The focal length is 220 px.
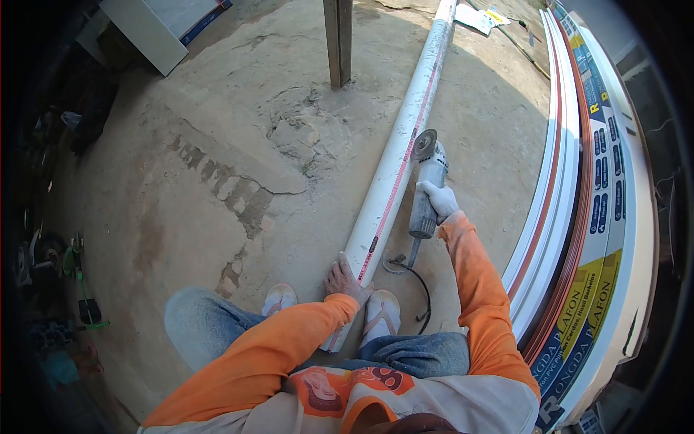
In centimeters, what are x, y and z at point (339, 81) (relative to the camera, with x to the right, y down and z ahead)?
(-3.4, -45.2, 60.5)

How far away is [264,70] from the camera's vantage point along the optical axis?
66.9cm

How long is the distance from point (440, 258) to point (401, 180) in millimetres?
257

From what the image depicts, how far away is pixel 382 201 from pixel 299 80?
54.0 centimetres

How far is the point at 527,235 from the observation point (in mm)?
585

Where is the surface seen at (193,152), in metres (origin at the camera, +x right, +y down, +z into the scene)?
(-0.588, -0.266, 0.651)

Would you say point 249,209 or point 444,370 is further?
point 249,209

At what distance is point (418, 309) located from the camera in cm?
57.8

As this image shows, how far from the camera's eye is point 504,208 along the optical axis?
1.989ft

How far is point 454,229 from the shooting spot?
40.0 centimetres

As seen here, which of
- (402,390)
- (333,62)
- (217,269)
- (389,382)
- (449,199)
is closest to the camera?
(402,390)

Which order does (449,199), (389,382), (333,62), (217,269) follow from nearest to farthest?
1. (389,382)
2. (449,199)
3. (333,62)
4. (217,269)

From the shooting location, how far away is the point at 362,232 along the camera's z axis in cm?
52.0

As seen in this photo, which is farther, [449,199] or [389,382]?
[449,199]

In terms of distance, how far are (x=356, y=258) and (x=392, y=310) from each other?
0.634ft

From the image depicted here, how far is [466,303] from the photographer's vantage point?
0.354 m

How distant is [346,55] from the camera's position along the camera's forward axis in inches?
20.73

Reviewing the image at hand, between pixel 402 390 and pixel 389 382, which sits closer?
pixel 402 390

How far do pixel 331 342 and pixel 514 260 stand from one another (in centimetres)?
62.5

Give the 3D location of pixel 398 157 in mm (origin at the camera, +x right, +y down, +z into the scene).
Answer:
(121, -163, 529)

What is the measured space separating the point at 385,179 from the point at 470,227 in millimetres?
235

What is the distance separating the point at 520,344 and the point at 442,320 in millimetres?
334

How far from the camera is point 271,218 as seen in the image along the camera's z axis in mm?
624
